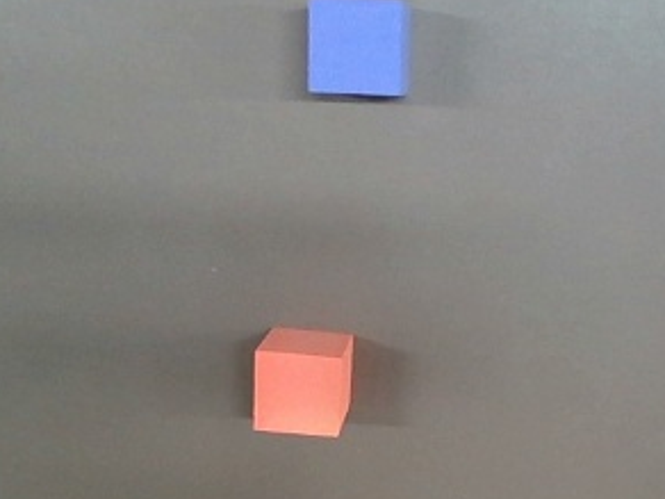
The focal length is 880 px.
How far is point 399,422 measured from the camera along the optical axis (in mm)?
690

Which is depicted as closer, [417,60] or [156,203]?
[417,60]

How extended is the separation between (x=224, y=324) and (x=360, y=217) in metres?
0.137

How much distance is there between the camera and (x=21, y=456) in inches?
29.76

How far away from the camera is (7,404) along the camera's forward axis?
0.748 meters

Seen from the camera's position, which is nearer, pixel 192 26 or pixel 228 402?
pixel 192 26

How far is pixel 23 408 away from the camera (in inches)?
29.37

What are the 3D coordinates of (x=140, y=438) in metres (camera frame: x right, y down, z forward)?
(-0.152, 0.153, 0.734)

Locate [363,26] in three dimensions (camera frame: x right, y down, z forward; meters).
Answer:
(0.021, -0.141, 0.572)

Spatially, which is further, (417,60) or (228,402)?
(228,402)

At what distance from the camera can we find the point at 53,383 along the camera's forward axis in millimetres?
737

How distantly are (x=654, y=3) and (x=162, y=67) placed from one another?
35.2 centimetres

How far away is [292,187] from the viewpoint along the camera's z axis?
26.36 inches

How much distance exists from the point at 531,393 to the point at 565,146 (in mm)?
190

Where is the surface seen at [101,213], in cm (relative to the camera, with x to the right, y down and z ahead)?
(-17.0, -2.6, 70.1)

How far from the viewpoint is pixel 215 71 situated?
66.3cm

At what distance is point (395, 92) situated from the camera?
579mm

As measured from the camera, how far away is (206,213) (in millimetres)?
685

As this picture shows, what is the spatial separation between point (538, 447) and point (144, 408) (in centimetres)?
31.5

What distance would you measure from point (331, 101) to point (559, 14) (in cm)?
17.3

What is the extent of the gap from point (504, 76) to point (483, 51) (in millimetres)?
23
